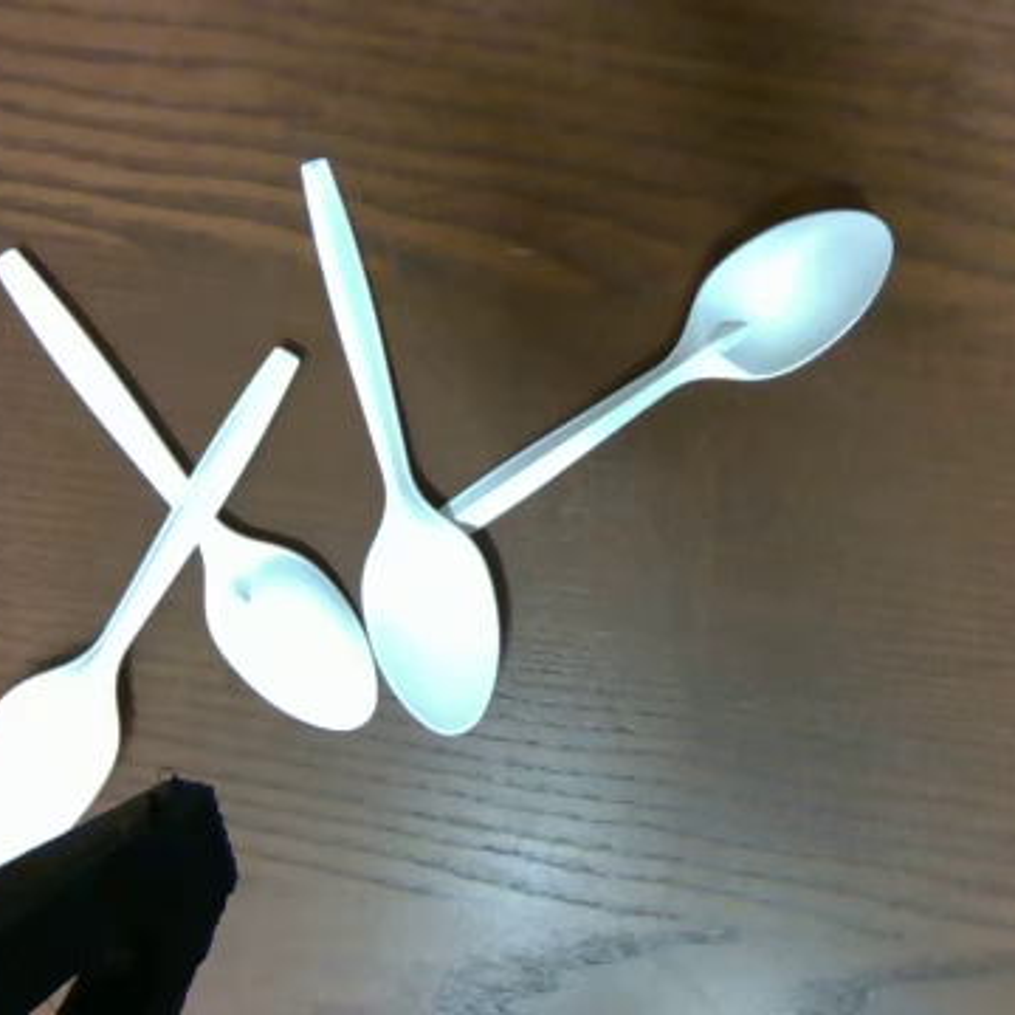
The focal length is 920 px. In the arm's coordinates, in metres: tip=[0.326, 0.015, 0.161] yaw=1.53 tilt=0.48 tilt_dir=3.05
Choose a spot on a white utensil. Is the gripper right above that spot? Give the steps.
White utensil: pixel (35, 762)
Where the gripper would land: (622, 639)
Gap right in the image ≈ -0.166 m
Gap up in the image ≈ -0.036 m
Image right, in the arm's axes = (cos(yaw), sin(yaw)) = (cos(1.53), sin(1.53)) = (0.041, 0.999)
Image up, in the arm's axes = (-sin(yaw), cos(yaw)) = (-0.999, 0.041)
Move = gap right × image right + gap up × image up = -0.166 × (0.041, 0.999) + (-0.036) × (-0.999, 0.041) = (0.029, -0.167) m
New position = tip + move = (0.326, 0.015) + (0.029, -0.167) = (0.355, -0.152) m
Length of the move = √(0.029² + (-0.167)²) = 0.169 m
Lined up (within 0.02 m)? 0.169 ≥ 0.02, so no
